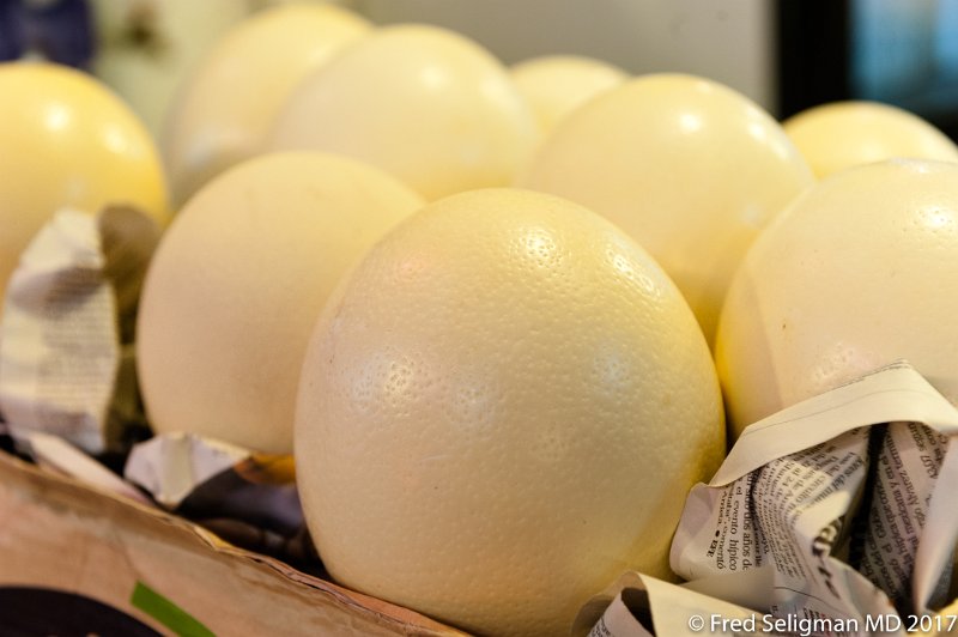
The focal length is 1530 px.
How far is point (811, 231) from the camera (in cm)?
53.4
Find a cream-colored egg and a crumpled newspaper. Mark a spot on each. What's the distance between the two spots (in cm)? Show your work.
Cream-colored egg: at (254, 290), depth ~ 59.9 cm
Crumpled newspaper: at (226, 493), depth ~ 59.5 cm
Offset across the image ~ 8.0 cm
Depth offset = 59.9 - 59.5 = 0.4 cm
Distance = sqrt(offset across the image**2 + depth offset**2) = sqrt(8.0**2 + 0.4**2) = 8.0 cm
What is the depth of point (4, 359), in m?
0.673
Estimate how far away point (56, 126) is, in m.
0.730
